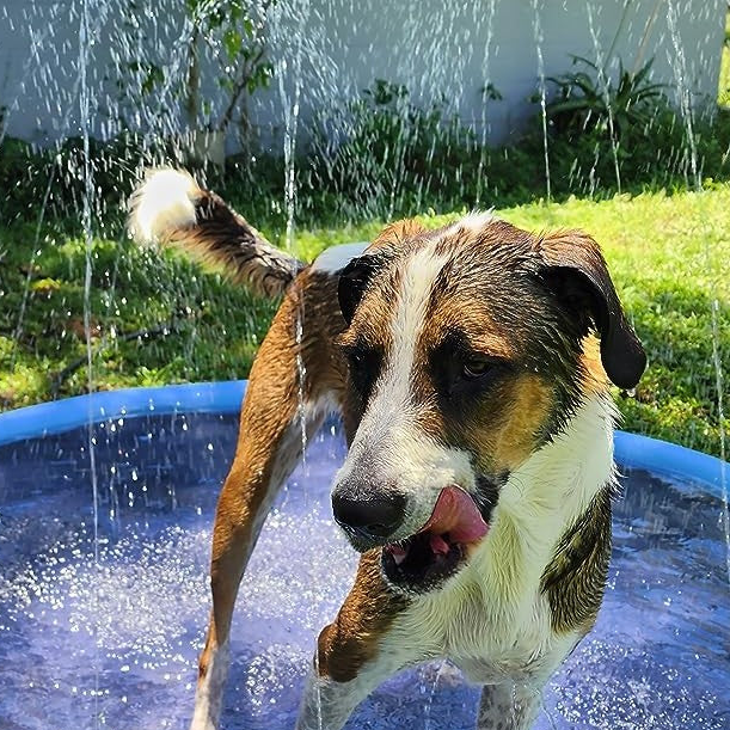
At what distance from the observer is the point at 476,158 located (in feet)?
35.7

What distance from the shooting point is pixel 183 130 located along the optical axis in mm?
9429

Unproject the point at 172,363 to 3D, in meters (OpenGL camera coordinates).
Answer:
(-0.96, 0.00, -6.35)

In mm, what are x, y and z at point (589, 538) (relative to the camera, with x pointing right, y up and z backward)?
(478, -371, -2745)

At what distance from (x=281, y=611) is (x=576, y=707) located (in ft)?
3.53

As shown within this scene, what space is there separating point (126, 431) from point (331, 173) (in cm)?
531

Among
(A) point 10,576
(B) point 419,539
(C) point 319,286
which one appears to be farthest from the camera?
(A) point 10,576

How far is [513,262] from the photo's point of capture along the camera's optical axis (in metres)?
2.36

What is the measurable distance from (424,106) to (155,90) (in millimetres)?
2624

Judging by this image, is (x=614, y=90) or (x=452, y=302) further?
(x=614, y=90)

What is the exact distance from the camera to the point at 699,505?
15.4ft

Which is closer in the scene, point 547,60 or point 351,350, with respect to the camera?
point 351,350

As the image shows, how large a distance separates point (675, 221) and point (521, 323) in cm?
726

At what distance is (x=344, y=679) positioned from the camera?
2.75 metres

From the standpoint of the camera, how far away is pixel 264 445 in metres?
3.37

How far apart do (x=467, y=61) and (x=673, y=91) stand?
8.09 feet

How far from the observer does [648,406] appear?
5.87m

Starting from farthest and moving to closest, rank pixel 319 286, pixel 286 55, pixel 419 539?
pixel 286 55 → pixel 319 286 → pixel 419 539

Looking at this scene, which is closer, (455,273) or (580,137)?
(455,273)

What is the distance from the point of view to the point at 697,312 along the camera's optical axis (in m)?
7.06

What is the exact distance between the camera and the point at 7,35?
9.39 meters

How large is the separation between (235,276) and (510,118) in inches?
322

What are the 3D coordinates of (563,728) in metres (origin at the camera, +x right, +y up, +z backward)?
(0.56, -1.03, -3.63)
